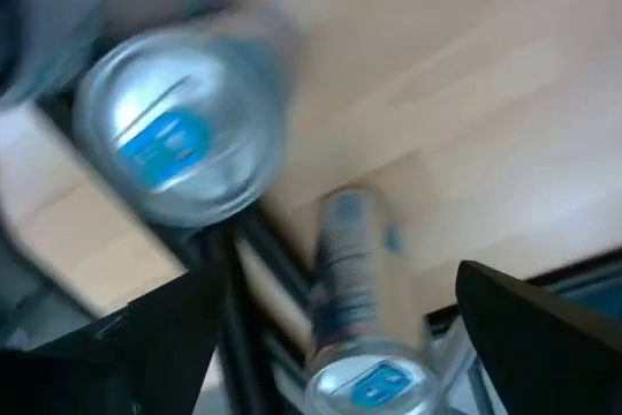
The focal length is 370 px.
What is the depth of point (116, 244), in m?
0.28
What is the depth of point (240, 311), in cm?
17.5
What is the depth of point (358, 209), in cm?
21.7
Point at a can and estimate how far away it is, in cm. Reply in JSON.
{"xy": [181, 113], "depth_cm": 9.3}
